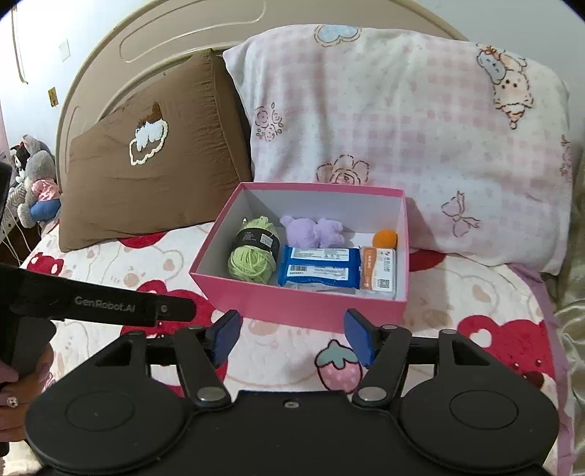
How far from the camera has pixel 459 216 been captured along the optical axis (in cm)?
38.1

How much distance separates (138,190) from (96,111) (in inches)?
15.40

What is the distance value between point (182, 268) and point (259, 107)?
338 millimetres

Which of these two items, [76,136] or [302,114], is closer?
[302,114]

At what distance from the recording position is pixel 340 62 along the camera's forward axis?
35.0cm

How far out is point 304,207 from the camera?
1.586 feet

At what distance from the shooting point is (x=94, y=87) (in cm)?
53.5

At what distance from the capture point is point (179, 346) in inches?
3.09

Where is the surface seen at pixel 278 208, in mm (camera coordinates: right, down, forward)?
(-24, -83, 500)

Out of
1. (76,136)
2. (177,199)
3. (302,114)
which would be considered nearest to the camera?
(302,114)

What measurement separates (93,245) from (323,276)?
63.5cm

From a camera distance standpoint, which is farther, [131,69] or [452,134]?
[131,69]

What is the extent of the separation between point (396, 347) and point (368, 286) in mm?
316

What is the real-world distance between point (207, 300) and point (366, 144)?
376mm

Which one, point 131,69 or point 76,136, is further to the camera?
point 76,136

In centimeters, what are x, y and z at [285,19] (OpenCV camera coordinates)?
(-1.3, -44.0, 37.1)

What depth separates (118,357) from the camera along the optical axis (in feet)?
0.231

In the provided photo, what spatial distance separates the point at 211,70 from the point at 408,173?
420mm

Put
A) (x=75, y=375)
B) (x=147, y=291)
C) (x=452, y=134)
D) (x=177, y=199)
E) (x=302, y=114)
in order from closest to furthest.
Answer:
(x=75, y=375), (x=452, y=134), (x=302, y=114), (x=147, y=291), (x=177, y=199)

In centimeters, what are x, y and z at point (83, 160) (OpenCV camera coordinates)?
(-61.5, -27.4, 59.2)

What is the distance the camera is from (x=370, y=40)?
0.319m

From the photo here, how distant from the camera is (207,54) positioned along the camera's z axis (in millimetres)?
420

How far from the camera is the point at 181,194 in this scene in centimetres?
53.1
